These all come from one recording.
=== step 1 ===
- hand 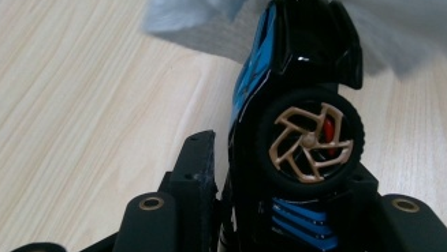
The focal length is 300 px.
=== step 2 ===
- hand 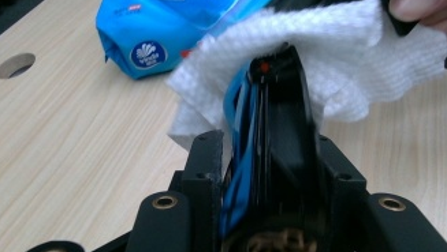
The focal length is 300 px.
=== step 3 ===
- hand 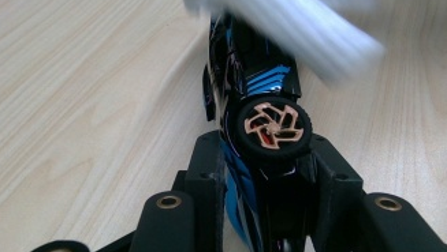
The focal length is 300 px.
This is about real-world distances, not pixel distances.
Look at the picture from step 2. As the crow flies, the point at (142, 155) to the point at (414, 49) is 20.9 cm.
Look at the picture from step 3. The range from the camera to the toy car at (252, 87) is 8.9 cm.
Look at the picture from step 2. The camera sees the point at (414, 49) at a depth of 13.4 cm.
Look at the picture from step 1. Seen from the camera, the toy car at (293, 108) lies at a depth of 6.7 cm.
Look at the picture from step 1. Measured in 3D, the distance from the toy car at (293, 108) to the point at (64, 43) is 25.2 cm.
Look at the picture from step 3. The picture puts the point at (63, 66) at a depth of 20.4 cm.
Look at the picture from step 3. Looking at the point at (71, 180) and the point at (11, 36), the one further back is the point at (11, 36).
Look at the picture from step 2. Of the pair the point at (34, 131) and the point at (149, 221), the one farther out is the point at (34, 131).
